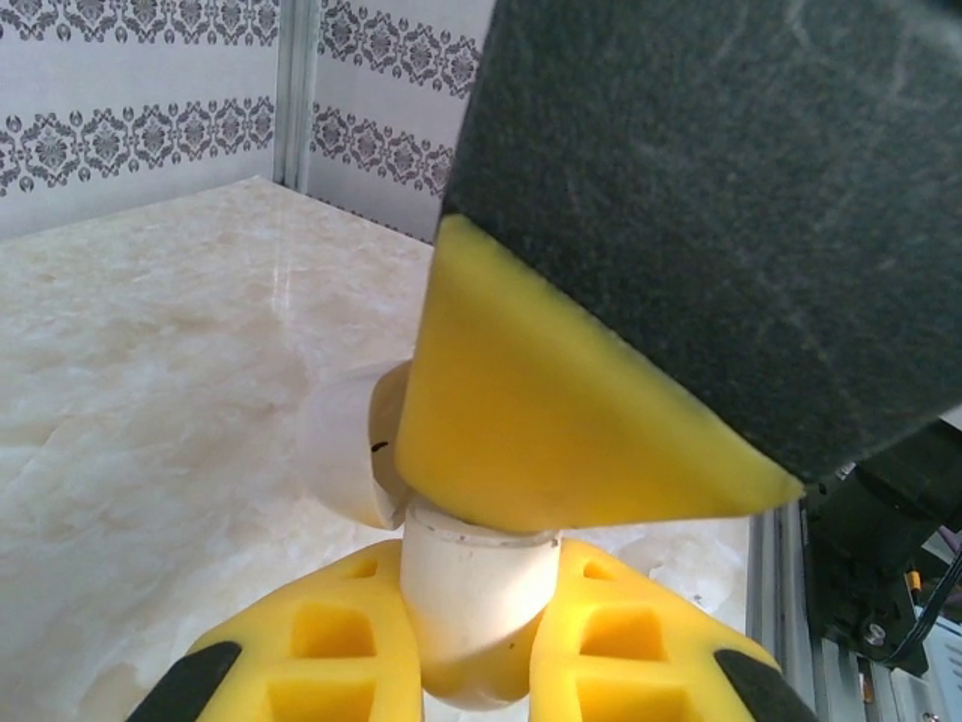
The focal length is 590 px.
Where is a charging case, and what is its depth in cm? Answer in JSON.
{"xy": [478, 602], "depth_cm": 6.8}
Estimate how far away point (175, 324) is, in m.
0.505
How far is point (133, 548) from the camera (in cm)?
32.5
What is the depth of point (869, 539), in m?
0.423
